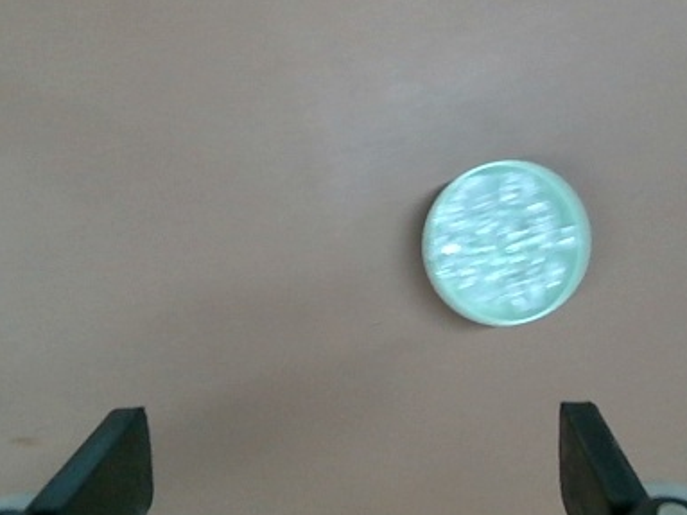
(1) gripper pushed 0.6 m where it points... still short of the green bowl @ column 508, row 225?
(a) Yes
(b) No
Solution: b
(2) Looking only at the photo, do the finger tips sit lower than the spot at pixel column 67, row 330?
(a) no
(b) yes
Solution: b
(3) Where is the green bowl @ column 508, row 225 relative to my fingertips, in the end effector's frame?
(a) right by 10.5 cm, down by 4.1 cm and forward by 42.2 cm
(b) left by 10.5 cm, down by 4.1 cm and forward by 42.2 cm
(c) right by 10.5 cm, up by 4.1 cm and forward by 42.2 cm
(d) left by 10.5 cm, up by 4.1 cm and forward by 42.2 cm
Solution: a
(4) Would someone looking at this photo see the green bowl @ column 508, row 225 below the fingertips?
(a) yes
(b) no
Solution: b
